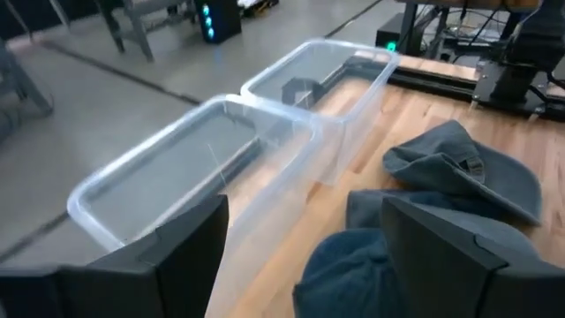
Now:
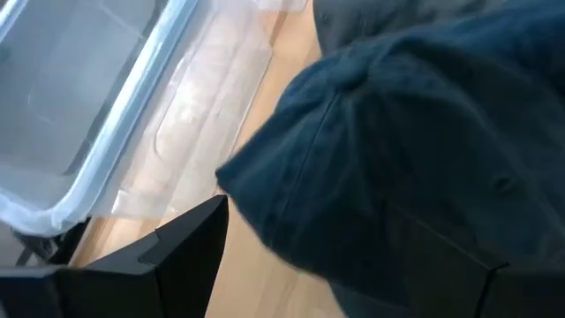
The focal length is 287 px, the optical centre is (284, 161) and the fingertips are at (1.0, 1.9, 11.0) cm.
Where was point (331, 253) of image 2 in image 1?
out of view
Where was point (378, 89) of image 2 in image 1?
[395, 268]
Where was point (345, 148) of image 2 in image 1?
[373, 292]
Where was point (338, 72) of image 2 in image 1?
[375, 252]
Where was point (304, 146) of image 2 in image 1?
[353, 284]
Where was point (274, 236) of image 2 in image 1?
out of view
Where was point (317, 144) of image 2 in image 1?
[359, 286]
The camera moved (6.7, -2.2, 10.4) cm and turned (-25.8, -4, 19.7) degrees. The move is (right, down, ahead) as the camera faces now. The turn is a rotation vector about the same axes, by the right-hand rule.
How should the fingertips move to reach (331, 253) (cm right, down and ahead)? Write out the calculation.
Same point in image 1: out of view, so can't triangulate
Depth by eye ≈ 11.6 cm
Right of the camera = (x - centre x) * depth / focal length = (331 - 284) * 11.6 / 287 = 1.9 cm
Down from the camera = (y - centre y) * depth / focal length = (253 - 161) * 11.6 / 287 = 3.7 cm
From the fingertips = (right, down, depth) - fingertips = (1.9, 3.7, 11.6) - (1.0, 1.9, 11.0) = (0.9, 1.8, 0.6) cm
Is that point where the fingertips would close? no
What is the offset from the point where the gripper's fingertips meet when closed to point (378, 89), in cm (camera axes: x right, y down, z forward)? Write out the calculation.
Same point in image 1: (395, 268)
Lens distortion: small
Corrected for the turn = (395, 268) rotated by (25.8, 4, -19.7) degrees = (422, 91)
Disparity in x = 422 - 378 = 44 px
Pixels from centre = 422 - 284 = 138 px
Depth = (focal length * move right - pixels from centre * move ahead) / disparity = (287 * 6.7 - 138 * 10.4) / 44 = (1922.9 - 1435.2) / 44 = 487.7 / 44 = 11.1 cm
Right of the camera = (x - centre x) * depth / focal length = (378 - 284) * 11.1 / 287 = 3.6 cm
Down from the camera = (y - centre y) * depth / focal length = (89 - 161) * 11.1 / 287 = -2.8 cm
From the fingertips = (right, down, depth) - fingertips = (3.6, -2.8, 11.1) - (1.0, 1.9, 11.0) = (2.6, -4.7, 0.1) cm
Is that point where the fingertips would close? no
